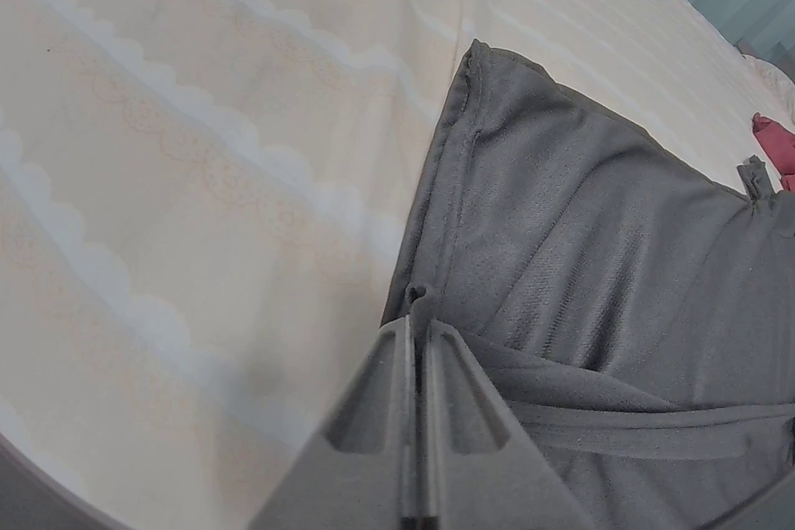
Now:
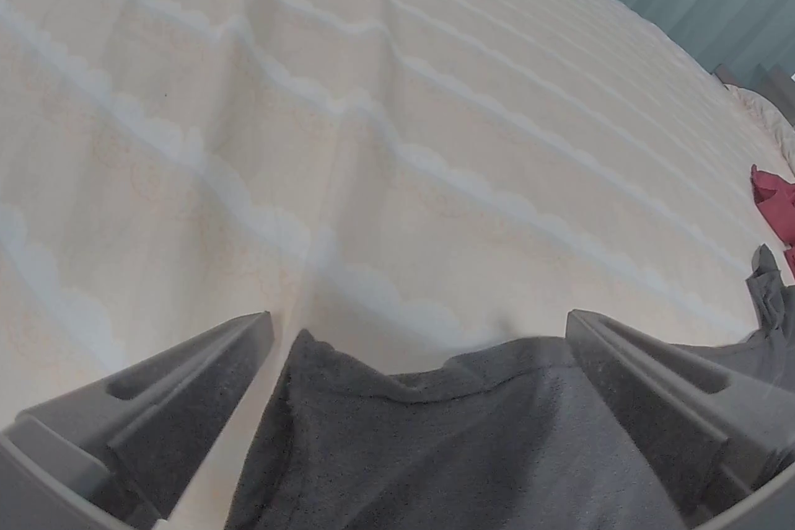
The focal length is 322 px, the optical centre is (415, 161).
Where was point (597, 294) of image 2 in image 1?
[616, 108]
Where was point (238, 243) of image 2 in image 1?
[422, 25]
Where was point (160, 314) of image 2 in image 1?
[387, 44]
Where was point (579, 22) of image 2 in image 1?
out of view
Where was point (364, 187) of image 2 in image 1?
[479, 19]
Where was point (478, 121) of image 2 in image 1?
[535, 9]
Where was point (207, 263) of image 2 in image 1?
[409, 28]
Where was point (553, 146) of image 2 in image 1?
[583, 34]
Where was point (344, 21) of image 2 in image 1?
out of view
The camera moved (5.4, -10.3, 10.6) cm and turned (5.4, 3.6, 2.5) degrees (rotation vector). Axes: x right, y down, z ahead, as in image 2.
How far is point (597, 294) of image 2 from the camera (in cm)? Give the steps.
In image 1: (616, 108)
Lens distortion: too large to triangulate
Estimated depth ≈ 15.7 cm
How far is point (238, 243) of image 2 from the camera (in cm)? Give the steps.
In image 1: (422, 25)
Lens distortion: too large to triangulate
Estimated depth ≈ 11.1 cm
